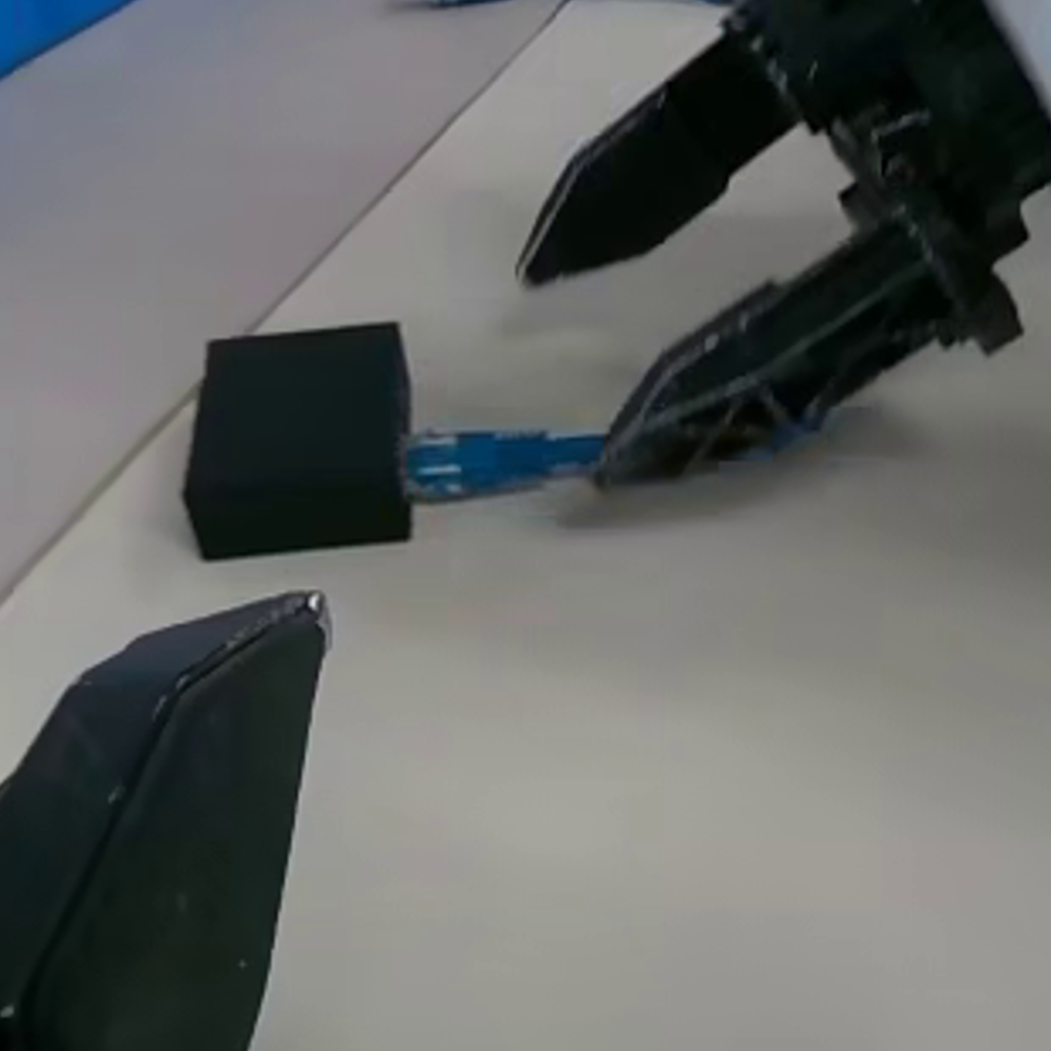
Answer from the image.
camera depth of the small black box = 0.264 metres
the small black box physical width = 0.044 metres
